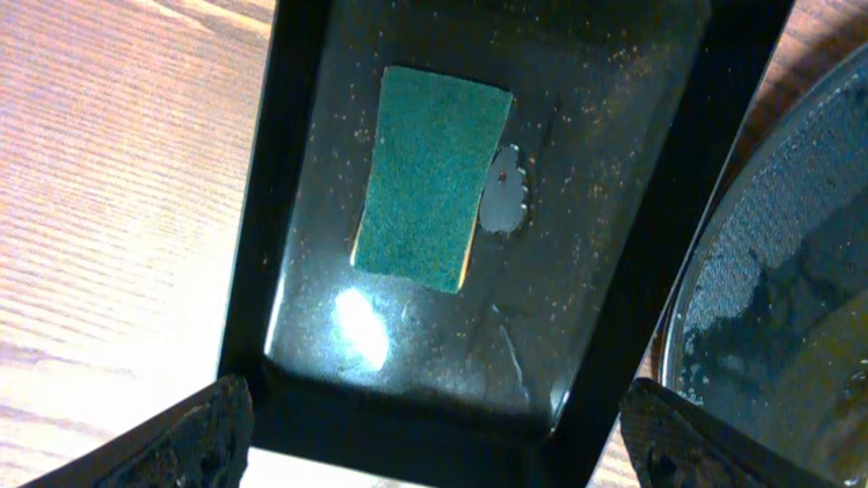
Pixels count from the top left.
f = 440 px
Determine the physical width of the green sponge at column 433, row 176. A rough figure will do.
2 in
